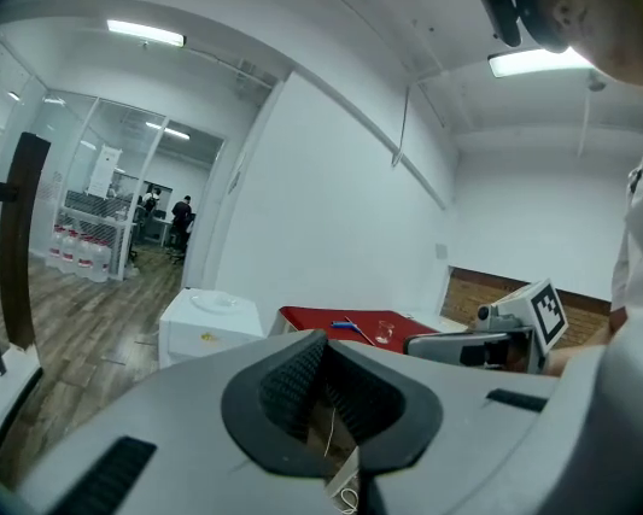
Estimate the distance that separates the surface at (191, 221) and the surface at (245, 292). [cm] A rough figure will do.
352
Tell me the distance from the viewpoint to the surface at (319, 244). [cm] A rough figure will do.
111
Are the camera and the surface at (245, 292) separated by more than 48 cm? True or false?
True.
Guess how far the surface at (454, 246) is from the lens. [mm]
2056
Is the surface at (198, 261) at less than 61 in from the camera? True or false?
False.
